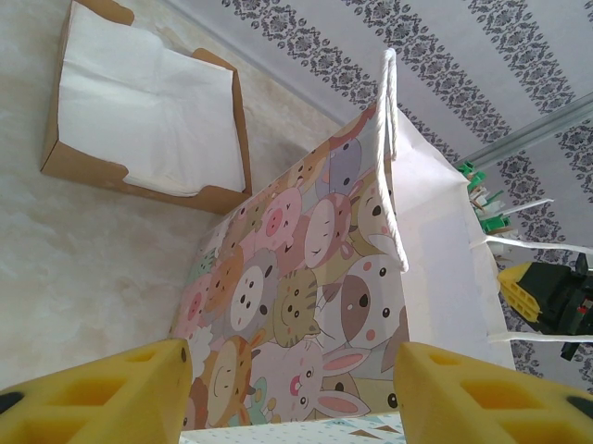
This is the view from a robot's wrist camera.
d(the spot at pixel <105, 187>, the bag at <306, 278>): 253 millimetres
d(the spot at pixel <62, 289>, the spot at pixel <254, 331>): 187 millimetres
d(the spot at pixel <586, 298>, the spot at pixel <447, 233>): 196 millimetres
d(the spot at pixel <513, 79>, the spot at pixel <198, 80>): 665 millimetres
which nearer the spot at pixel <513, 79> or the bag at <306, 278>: the bag at <306, 278>
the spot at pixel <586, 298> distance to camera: 361 millimetres
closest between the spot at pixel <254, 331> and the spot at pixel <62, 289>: the spot at pixel <254, 331>
